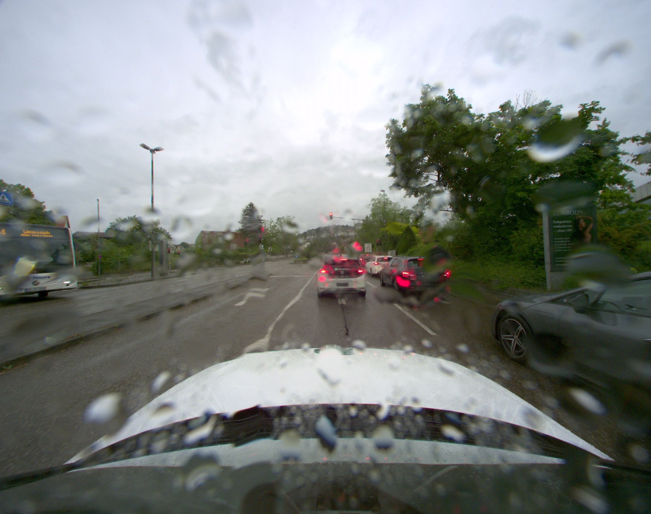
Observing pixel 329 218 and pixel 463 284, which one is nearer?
pixel 463 284

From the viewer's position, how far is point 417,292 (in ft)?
27.0

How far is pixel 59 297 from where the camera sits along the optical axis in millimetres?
10180

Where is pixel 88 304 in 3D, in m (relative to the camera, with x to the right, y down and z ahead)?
(-8.39, 1.68, 8.47)

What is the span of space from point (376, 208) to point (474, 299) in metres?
50.0

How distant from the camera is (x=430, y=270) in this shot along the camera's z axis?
781 centimetres

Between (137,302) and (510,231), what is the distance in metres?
14.4

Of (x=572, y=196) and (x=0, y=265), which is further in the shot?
(x=572, y=196)

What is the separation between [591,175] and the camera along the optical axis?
35.2 ft

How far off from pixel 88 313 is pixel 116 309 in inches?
41.1

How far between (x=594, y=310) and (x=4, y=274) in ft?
52.1

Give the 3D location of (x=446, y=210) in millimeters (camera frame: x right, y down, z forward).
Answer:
(7527, -2890, 15805)

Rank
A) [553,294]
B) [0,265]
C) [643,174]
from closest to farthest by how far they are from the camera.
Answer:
[553,294]
[643,174]
[0,265]

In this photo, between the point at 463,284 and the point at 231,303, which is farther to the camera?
the point at 463,284

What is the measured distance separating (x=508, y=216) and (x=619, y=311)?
12.4m

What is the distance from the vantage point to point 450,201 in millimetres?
15151

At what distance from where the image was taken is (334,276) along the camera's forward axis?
8426mm

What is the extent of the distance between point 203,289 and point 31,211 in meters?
37.4

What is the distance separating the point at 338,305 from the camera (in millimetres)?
8250

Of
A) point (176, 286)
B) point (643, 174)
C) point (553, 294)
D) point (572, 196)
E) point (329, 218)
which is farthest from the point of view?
point (329, 218)

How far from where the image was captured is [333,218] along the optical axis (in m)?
31.7

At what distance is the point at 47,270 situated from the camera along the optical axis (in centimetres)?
972

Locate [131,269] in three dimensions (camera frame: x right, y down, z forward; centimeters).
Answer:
(-2896, 201, 3547)
